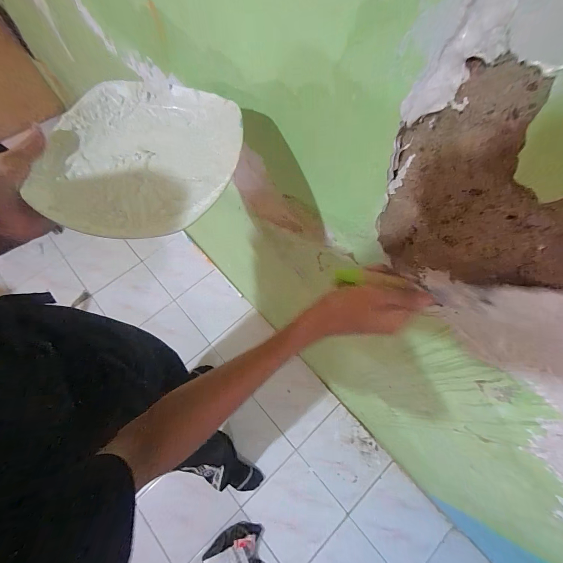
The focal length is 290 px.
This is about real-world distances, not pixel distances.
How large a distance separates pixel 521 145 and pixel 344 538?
138.6 cm

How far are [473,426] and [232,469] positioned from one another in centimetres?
96.3

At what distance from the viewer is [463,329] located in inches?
14.66

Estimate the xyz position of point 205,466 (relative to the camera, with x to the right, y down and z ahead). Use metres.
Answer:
(-0.215, 0.519, 0.786)

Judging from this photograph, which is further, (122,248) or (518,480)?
(122,248)

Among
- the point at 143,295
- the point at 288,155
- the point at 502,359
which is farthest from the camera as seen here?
the point at 143,295

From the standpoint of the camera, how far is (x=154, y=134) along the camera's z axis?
14.80 inches

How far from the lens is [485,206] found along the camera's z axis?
10.39 inches

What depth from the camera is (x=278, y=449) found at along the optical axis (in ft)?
3.880

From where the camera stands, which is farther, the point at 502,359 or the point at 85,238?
the point at 85,238

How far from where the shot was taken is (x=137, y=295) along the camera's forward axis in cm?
143.7

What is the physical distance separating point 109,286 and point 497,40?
162.0 centimetres

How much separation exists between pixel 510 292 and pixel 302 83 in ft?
1.005

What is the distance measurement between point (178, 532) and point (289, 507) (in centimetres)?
43.0

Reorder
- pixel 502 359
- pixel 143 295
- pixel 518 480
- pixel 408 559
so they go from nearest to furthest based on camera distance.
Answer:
pixel 502 359 < pixel 518 480 < pixel 408 559 < pixel 143 295

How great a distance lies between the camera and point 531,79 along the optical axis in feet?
0.609

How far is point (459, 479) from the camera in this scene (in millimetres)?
727

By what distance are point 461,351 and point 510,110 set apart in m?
0.309

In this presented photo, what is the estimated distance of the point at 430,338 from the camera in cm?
43.8

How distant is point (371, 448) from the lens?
3.918 feet

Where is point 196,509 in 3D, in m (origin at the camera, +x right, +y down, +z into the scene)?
(-0.340, 0.902, 1.103)

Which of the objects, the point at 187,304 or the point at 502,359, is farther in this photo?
the point at 187,304

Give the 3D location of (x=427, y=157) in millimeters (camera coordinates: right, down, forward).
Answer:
(140, -119, 279)
